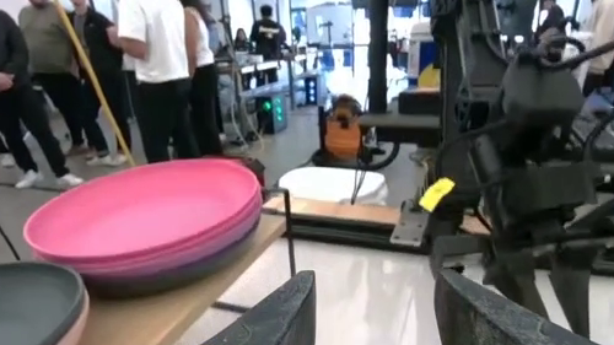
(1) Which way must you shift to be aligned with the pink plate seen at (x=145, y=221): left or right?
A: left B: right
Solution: A
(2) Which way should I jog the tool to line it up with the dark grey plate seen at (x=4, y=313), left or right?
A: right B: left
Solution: B
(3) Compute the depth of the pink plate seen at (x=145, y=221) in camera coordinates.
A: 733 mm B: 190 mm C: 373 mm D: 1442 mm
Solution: C
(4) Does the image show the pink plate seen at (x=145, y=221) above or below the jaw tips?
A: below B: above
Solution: B
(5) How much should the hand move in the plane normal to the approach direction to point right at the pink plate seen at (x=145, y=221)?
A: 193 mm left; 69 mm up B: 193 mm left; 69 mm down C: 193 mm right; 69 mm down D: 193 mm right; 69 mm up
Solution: B
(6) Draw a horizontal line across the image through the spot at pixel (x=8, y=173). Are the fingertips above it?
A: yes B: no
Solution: B
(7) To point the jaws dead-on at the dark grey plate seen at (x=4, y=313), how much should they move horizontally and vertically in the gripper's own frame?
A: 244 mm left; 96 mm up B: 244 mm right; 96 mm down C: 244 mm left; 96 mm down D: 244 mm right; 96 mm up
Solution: C
